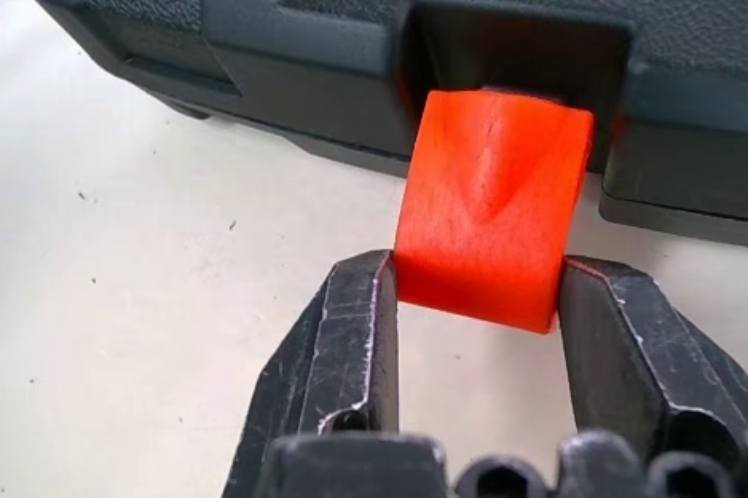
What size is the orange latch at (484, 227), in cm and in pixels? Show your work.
True size: about 3.6 cm
Opposite edges: (466, 316), (513, 93)
Size in pixels = sqrt((513 - 466)^2 + (316 - 93)^2) = 228 px
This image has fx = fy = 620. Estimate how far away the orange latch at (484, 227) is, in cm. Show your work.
Distance from the camera = focal length * true size / size in pixels = 620 * 3.6 / 228 = 9.8 cm
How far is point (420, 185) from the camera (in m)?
0.100
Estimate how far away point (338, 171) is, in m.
0.149
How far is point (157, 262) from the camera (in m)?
0.153
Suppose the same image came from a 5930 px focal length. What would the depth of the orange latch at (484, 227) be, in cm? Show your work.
Distance from the camera = focal length * true size / size in pixels = 5930 * 3.6 / 228 = 93.6 cm
